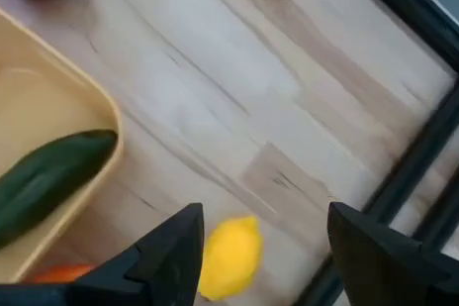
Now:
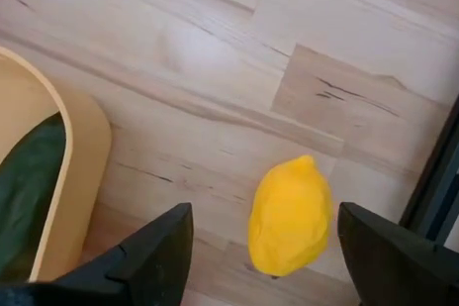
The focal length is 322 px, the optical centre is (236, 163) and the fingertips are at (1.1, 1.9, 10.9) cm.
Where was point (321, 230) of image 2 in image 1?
[250, 271]
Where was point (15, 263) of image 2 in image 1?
[6, 231]
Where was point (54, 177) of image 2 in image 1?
[70, 174]
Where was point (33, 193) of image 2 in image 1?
[48, 179]
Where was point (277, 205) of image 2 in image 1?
[226, 245]
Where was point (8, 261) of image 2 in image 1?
[1, 227]
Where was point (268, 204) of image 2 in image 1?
[220, 242]
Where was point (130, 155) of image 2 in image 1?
[128, 178]
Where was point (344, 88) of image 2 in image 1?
[291, 181]
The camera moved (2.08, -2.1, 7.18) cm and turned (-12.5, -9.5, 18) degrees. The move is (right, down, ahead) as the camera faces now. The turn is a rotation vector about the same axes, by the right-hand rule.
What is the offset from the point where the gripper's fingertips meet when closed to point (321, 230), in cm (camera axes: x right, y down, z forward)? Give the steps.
Match in image 1: (250, 271)
Lens distortion: small
With the camera's turn undone = (250, 271) rotated by (12.5, 9.5, -18) degrees = (324, 182)
Parallax in y = 182 - 230 = -48 px
Pixels from centre = 182 - 163 = 19 px
Depth = (focal length × move down - pixels from centre × move ahead) / parallax = (322 × (-2.1) - 19 × 7.18) / (-48) = (-676.2 - 136.42) / (-48) = -812.62 / (-48) = 16.9 cm
Right of the camera = (x - centre x) × depth / focal length = (321 - 236) × 16.9 / 322 = 4.5 cm
Down from the camera = (y - centre y) × depth / focal length = (230 - 163) × 16.9 / 322 = 3.5 cm
Offset = (right, down, depth) - fingertips = (4.5, 3.5, 16.9) - (1.1, 1.9, 10.9) = (3.4, 1.6, 6.0) cm
Is that point where the fingertips would close? no
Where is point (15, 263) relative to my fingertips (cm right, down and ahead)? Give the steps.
Match in image 1: (6, 231)
Lens distortion: small
With the camera's turn undone = (6, 231) rotated by (12.5, 9.5, -18) degrees = (102, 209)
Parallax in x = 102 - 15 = 87 px
Pixels from centre = 102 - 236 = -134 px
Depth = (focal length × move right - pixels from centre × move ahead) / parallax = (322 × 2.08 - (-134) × 7.18) / 87 = (669.76 - (-962.12)) / 87 = 1631.88 / 87 = 18.8 cm
Right of the camera ≈ -13.1 cm
Down from the camera ≈ 5.9 cm
Offset = (right, down, depth) - fingertips = (-13.1, 5.9, 18.8) - (1.1, 1.9, 10.9) = (-14.2, 4.0, 7.9) cm
Is that point where the fingertips would close? no
